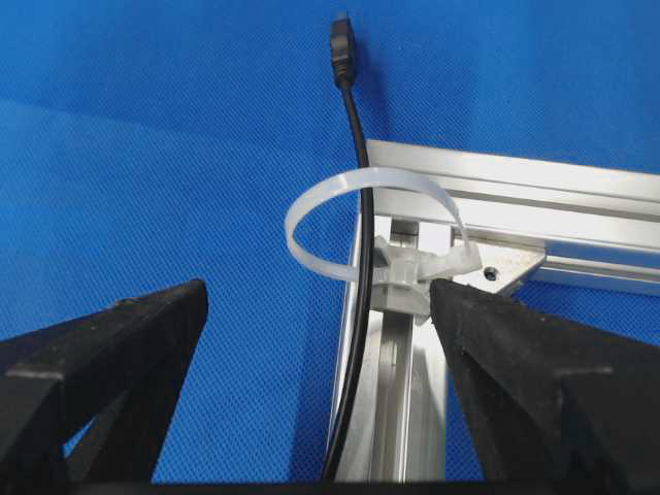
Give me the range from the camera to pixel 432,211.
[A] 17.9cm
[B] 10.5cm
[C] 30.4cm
A
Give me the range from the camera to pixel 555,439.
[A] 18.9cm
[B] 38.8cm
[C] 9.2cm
C
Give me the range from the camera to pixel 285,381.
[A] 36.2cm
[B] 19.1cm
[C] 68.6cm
B
